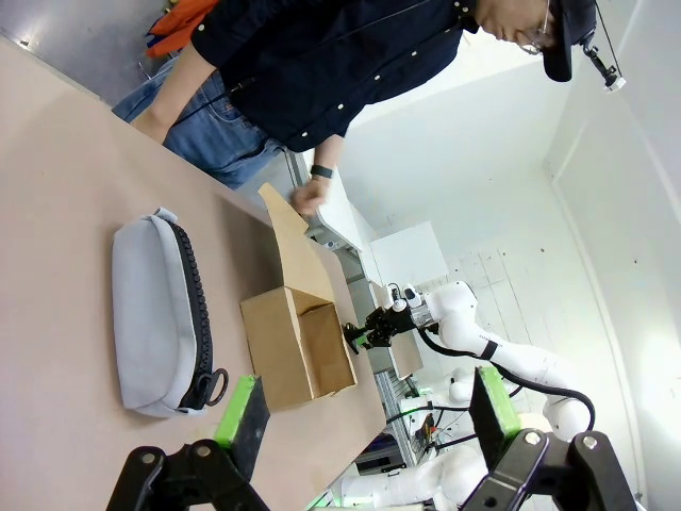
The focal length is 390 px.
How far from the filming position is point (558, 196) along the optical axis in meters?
3.194

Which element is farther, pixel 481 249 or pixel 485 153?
pixel 481 249

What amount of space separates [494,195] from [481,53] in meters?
1.713

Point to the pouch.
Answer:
[161, 313]

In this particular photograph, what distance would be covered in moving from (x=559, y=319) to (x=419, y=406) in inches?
73.28

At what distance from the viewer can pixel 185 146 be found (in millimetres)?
737

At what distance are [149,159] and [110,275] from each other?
0.695ft

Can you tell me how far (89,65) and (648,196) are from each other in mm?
3207

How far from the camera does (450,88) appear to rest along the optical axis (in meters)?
2.106

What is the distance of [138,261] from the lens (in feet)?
1.185

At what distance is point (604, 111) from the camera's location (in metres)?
1.998

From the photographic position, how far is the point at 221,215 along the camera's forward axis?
0.657 metres

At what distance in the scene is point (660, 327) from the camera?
207.1 cm

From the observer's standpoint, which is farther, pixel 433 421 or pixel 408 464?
pixel 433 421

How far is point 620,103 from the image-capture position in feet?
5.884

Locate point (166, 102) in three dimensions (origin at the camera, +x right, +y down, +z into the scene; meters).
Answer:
(-0.318, -0.289, 0.614)

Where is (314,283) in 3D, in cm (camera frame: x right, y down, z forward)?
(-5.0, 4.2, 72.2)

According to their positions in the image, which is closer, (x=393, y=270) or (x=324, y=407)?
(x=324, y=407)
